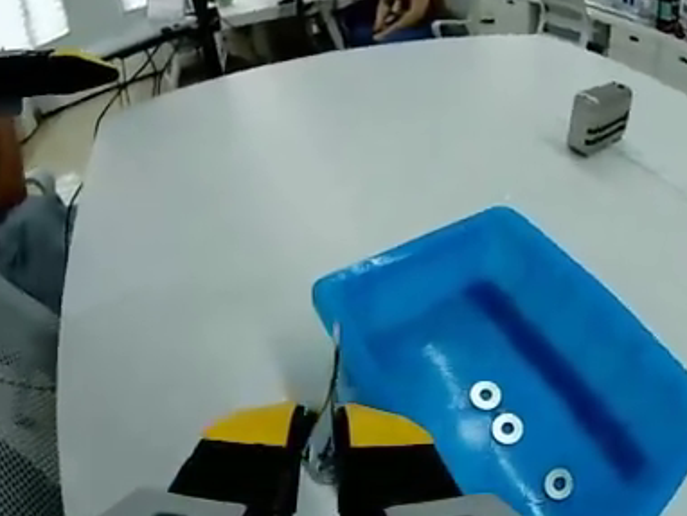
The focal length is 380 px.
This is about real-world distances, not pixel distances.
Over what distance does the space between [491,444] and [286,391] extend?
10.3 cm

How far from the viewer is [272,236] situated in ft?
0.887

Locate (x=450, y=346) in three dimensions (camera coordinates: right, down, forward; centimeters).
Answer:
(5.7, 4.8, 19.5)

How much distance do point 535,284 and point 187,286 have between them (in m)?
0.209

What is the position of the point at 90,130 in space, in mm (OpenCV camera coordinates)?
(-2099, -1024, 2522)

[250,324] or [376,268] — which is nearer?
[376,268]

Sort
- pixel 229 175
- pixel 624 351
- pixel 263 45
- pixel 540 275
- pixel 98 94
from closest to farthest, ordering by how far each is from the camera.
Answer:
pixel 624 351 < pixel 540 275 < pixel 229 175 < pixel 263 45 < pixel 98 94

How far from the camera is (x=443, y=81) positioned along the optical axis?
1.669 feet

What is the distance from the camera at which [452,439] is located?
0.158 metres

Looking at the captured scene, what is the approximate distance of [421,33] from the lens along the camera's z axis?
1.643m

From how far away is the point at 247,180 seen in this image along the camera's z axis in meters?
0.329

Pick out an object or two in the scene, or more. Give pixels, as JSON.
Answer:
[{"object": "tweezers", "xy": [322, 441]}]

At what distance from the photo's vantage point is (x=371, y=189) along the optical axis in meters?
0.307

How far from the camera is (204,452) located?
0.236 feet

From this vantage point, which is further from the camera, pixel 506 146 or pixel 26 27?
pixel 26 27

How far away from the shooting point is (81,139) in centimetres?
240.3

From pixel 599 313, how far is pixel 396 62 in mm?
585

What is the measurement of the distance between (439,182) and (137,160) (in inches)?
12.93
